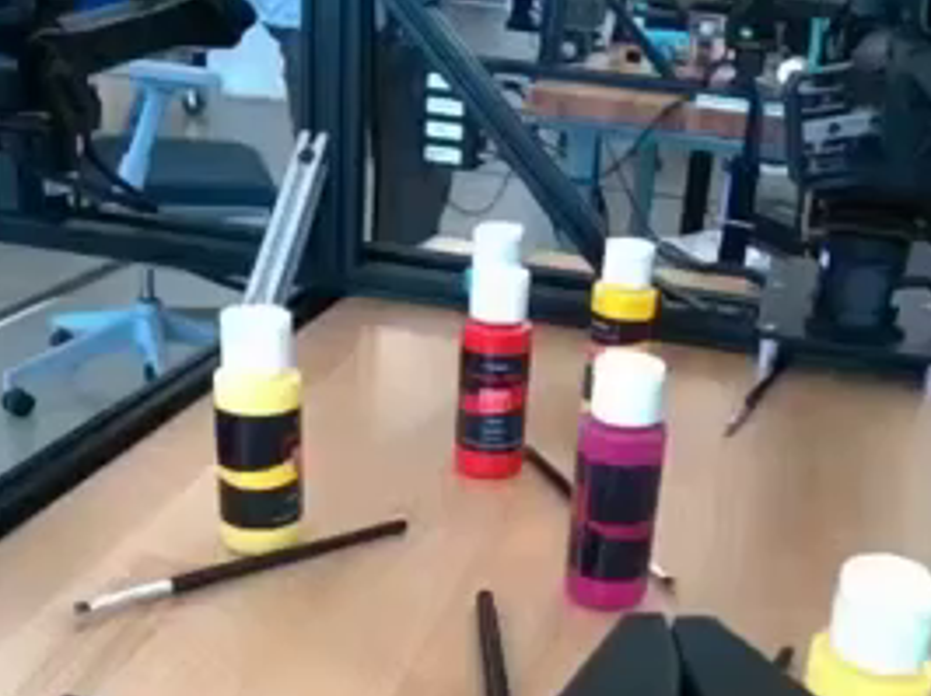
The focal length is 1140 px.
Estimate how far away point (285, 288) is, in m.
0.73
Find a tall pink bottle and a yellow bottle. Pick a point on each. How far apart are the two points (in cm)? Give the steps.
Tall pink bottle: pixel (621, 438), depth ≈ 42.5 cm
Yellow bottle: pixel (253, 386), depth ≈ 43.6 cm
Difference across the image ≈ 14.2 cm
Depth difference = 43.6 - 42.5 = 1.1 cm
Total distance = √(difference across the image² + depth difference²) = √(14.2² + 1.1²) = 14.2 cm
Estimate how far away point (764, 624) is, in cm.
45.8
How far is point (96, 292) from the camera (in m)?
3.25
